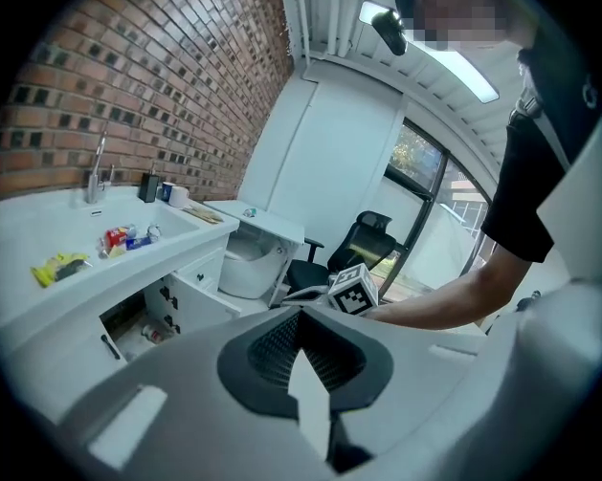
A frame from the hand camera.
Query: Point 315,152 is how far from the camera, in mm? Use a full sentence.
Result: Point 315,152 is at a depth of 1335 millimetres.
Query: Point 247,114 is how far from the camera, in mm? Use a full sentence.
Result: Point 247,114 is at a depth of 954 millimetres.
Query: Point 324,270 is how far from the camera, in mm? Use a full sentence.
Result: Point 324,270 is at a depth of 1371 millimetres.
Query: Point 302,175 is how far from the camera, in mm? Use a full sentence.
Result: Point 302,175 is at a depth of 1403 millimetres.
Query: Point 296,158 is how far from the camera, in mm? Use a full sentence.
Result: Point 296,158 is at a depth of 1367 millimetres.
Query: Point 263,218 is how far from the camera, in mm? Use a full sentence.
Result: Point 263,218 is at a depth of 1189 millimetres.
